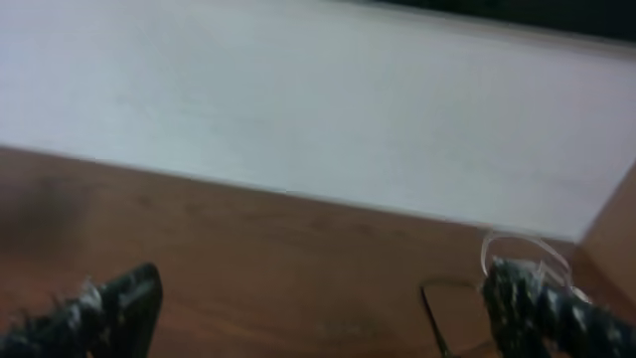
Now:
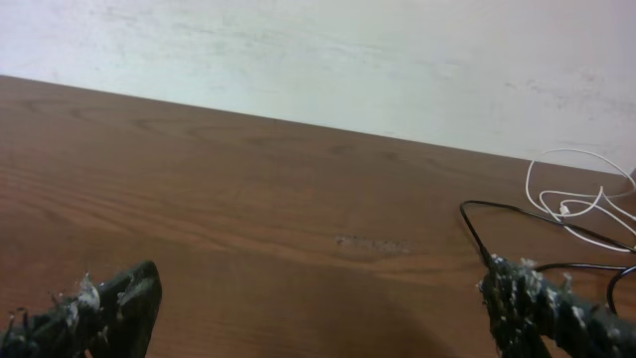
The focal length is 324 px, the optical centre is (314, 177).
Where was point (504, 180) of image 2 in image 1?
[463, 252]
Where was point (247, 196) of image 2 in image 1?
[239, 280]
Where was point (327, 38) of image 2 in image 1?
[310, 126]
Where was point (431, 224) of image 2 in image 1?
[394, 304]
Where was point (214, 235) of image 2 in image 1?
[210, 322]
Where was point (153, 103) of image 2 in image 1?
[155, 175]
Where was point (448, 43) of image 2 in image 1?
[414, 132]
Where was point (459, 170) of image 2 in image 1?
[424, 243]
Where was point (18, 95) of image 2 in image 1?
[35, 171]
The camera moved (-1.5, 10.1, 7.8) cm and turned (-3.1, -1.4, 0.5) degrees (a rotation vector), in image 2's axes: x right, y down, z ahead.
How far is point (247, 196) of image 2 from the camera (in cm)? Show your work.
In image 1: (239, 280)
Lens distortion: small
With the camera's turn undone = (239, 280) rotated by (3.1, 1.4, -0.5) degrees = (249, 261)
Shift in y = 261 − 196 = 65 px
Pixels from centre = 261 − 177 = 84 px
Depth = (focal length × move down − pixels from centre × move ahead) / shift = (324 × 10.1 − 84 × 7.8) / 65 = (3272.4 − 655.2) / 65 = 2617.2 / 65 = 40.3 cm
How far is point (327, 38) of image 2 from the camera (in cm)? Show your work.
In image 1: (310, 126)
Lens distortion: small
With the camera's turn undone = (310, 126) rotated by (3.1, 1.4, -0.5) degrees = (317, 108)
Shift in y = 108 − 38 = 70 px
Pixels from centre = 108 − 177 = -69 px
Depth = (focal length × move down − pixels from centre × move ahead) / shift = (324 × 10.1 − (-69) × 7.8) / 70 = (3272.4 − (-538.2)) / 70 = 3810.6 / 70 = 54.4 cm
